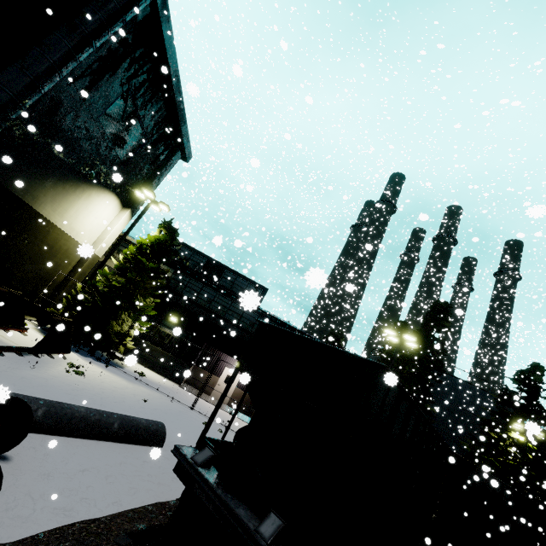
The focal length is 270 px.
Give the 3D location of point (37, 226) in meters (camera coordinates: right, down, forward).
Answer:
(-11.65, -2.30, 13.48)

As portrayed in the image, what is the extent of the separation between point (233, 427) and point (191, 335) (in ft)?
25.0

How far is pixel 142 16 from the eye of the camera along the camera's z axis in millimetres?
12344

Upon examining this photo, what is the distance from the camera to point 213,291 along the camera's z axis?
22.3 metres

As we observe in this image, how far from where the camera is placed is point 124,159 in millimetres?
16984

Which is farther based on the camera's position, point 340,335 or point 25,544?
point 340,335

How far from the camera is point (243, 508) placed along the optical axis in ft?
13.8

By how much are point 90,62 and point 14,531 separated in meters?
14.9

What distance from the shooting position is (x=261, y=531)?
3.76 meters

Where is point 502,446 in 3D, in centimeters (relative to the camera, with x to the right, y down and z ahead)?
(2069, 1568, 2466)

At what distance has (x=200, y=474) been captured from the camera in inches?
180

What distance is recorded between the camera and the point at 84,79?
1189 centimetres

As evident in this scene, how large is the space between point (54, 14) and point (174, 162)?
464 inches

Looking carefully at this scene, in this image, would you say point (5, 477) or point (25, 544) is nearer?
point (25, 544)

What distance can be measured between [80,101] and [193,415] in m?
15.9

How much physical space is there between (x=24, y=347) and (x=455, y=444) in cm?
3846

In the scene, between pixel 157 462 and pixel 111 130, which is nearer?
pixel 157 462

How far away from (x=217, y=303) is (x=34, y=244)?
11.9 m

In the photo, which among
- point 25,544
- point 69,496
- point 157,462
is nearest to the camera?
point 25,544

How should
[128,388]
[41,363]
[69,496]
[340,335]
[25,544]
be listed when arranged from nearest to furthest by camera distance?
[25,544] < [69,496] < [41,363] < [128,388] < [340,335]

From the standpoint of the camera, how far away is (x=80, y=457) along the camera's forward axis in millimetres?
6234

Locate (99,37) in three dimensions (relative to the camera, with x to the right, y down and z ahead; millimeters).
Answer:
(-6022, -8182, 9469)

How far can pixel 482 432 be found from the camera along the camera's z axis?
25.9 meters
